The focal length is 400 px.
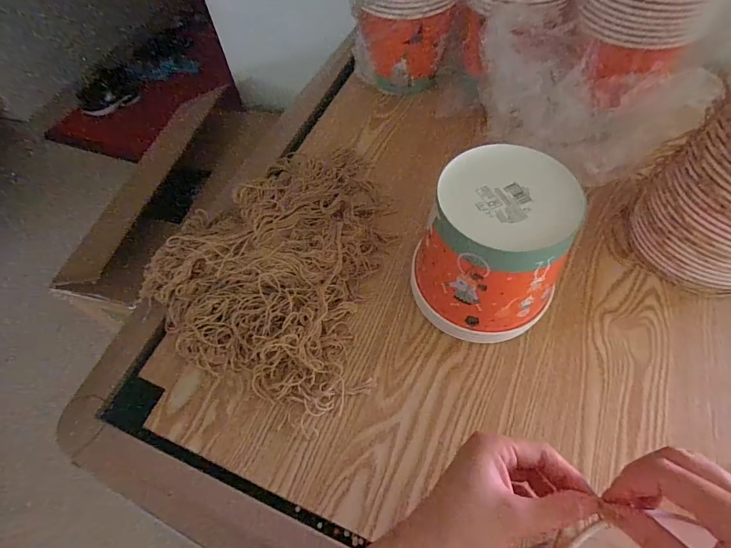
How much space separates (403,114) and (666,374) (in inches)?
19.95

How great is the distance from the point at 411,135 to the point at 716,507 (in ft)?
1.831

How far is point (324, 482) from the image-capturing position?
38.6 cm

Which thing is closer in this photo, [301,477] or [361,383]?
[301,477]

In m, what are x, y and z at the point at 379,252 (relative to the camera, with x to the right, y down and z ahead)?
(0.017, -0.027, 0.511)

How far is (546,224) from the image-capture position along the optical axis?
351 mm

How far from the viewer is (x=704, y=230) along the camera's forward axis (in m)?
0.417

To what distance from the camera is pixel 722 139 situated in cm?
37.1

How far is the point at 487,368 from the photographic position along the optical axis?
43.5 centimetres

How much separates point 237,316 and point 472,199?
28.3cm

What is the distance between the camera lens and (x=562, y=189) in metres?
0.366

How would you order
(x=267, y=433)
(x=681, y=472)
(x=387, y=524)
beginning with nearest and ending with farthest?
(x=681, y=472) → (x=387, y=524) → (x=267, y=433)

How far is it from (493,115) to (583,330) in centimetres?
32.0

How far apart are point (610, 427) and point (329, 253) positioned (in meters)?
0.346

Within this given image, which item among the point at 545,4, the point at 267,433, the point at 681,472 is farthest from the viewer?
the point at 545,4

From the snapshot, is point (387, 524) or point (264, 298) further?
point (264, 298)

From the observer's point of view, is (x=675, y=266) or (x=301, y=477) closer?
(x=301, y=477)

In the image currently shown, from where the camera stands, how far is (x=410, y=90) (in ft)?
2.232

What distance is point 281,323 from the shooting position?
436 mm

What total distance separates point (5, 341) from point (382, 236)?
0.390 meters

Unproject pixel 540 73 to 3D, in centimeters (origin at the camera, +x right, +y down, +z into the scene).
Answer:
(23.7, -27.2, 54.2)

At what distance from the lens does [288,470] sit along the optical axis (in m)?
0.394

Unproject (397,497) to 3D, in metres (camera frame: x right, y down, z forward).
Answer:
(0.030, 0.210, 0.377)
